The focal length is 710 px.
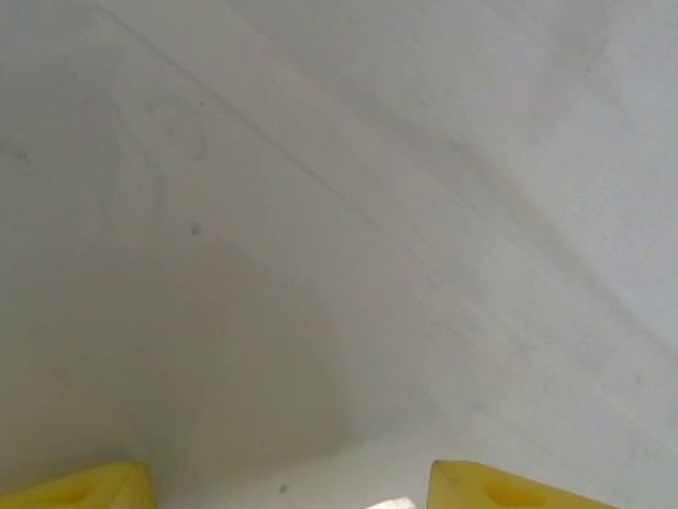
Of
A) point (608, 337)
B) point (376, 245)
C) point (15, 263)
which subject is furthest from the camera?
point (608, 337)

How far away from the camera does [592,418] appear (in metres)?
0.125

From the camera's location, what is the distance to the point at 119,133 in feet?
0.271

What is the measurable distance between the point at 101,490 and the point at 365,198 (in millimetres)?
50

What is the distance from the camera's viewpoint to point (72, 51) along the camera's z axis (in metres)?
0.079

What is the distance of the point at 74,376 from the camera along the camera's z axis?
0.086 m

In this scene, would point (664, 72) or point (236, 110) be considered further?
point (664, 72)

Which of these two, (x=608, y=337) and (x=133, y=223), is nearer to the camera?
(x=133, y=223)

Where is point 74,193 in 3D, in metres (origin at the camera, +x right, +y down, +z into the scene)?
(-0.032, -0.007, 0.082)

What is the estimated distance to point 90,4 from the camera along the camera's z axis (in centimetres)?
7.9

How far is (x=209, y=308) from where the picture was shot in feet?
0.301

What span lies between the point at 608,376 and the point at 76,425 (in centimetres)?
8.8

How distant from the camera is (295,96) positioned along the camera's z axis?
0.091 m

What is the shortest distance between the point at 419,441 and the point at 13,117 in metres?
0.074

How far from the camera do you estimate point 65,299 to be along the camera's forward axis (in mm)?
84

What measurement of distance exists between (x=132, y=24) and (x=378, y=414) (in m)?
0.064

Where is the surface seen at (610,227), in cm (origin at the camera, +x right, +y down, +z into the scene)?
(4.4, -0.4, 11.9)

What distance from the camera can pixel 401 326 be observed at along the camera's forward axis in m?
0.105

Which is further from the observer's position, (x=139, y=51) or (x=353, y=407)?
(x=353, y=407)

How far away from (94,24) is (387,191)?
45 mm

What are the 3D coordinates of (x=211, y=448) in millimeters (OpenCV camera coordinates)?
(-17, 26, 96)

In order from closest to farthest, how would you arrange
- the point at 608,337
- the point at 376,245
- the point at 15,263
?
1. the point at 15,263
2. the point at 376,245
3. the point at 608,337
